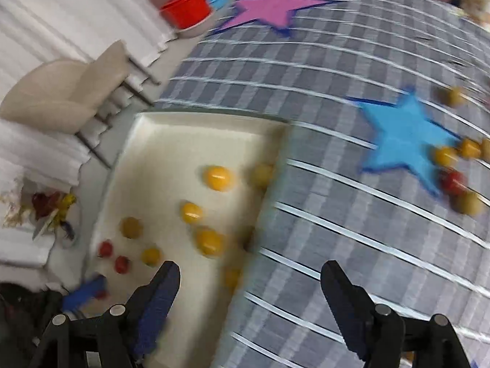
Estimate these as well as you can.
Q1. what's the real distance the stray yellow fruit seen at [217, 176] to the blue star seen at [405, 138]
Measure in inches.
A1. 7.5

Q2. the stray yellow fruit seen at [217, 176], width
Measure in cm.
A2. 2.9

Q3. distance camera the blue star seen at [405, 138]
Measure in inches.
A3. 6.9

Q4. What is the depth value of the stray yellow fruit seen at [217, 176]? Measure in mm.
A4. 206

